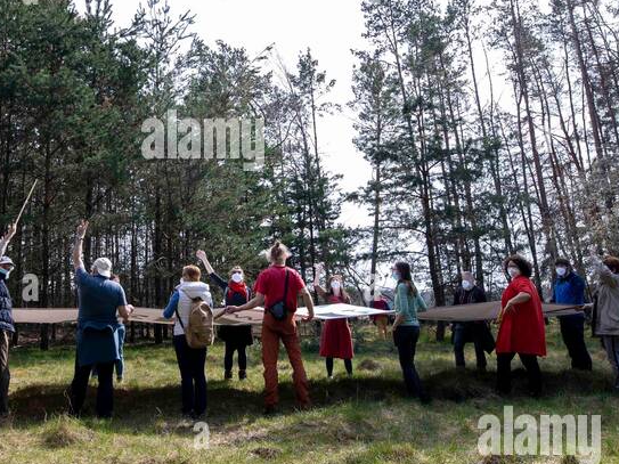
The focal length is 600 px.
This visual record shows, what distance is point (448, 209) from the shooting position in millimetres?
25448

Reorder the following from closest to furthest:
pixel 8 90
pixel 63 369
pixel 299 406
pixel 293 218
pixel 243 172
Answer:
pixel 299 406, pixel 63 369, pixel 8 90, pixel 243 172, pixel 293 218

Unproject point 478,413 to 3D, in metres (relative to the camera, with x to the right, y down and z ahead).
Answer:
(2.01, 2.25, 8.22)

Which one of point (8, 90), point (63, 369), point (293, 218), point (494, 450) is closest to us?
point (494, 450)

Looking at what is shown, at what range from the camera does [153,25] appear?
58.4 feet

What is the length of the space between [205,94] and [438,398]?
498 inches

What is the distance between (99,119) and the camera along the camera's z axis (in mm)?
15079

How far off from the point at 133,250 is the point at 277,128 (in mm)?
11866

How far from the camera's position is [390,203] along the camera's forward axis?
86.6ft

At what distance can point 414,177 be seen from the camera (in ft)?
84.1

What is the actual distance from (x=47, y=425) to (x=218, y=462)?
2171 millimetres

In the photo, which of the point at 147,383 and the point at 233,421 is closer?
the point at 233,421

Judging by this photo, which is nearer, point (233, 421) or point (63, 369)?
point (233, 421)

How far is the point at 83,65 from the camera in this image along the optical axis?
15.8 m

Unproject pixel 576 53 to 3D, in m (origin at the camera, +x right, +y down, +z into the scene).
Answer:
(10.54, -7.44, 26.44)

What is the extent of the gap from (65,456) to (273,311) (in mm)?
3067

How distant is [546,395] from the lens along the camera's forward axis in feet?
30.8

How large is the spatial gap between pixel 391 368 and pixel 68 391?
18.9 feet

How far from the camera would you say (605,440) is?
6.90 meters

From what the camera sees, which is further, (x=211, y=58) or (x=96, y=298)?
(x=211, y=58)

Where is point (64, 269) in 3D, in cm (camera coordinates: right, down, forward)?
(-768, 117, 1758)

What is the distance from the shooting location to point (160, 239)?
18.1m

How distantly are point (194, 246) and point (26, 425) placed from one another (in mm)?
11037
